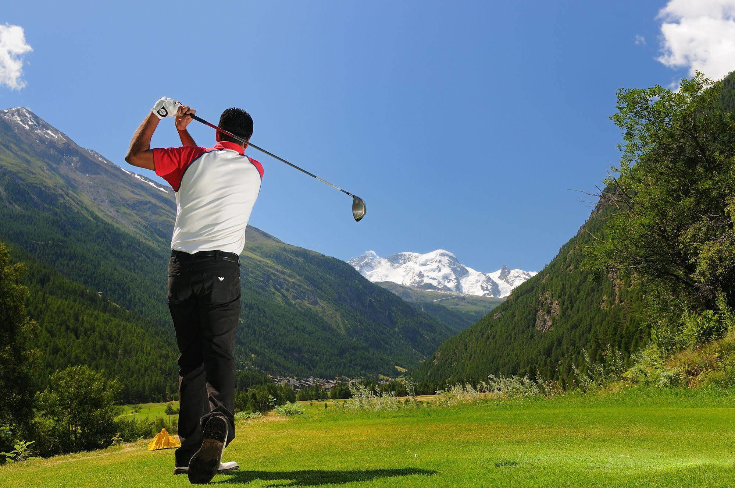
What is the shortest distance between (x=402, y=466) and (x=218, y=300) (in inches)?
114

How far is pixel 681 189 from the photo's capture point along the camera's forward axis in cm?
2100

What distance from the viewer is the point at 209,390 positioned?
4.27 m

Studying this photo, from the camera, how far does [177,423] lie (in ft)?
15.4

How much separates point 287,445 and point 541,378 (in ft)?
40.9

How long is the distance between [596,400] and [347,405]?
898 centimetres

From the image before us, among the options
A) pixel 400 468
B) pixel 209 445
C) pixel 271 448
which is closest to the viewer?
pixel 209 445

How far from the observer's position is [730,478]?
386cm

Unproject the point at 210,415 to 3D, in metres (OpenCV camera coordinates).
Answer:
(-1.35, 1.47, 3.93)

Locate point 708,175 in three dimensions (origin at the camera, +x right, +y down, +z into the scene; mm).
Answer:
(15149, -3028, 20266)

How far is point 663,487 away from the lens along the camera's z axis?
12.4ft

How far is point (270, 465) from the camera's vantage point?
19.7 feet

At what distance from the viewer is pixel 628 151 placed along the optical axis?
2258cm

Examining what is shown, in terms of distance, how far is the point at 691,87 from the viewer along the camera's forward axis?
68.9 ft

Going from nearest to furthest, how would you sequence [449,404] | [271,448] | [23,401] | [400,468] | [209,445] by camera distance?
1. [209,445]
2. [400,468]
3. [271,448]
4. [449,404]
5. [23,401]

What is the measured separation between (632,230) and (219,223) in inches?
855

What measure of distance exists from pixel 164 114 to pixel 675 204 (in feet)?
73.5

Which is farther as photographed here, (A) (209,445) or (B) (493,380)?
(B) (493,380)

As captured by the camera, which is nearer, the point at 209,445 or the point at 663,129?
the point at 209,445

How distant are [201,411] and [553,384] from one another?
1712 cm

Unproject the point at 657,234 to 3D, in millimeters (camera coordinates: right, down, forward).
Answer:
(13346, -448, 21000)

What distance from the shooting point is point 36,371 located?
23.7 m
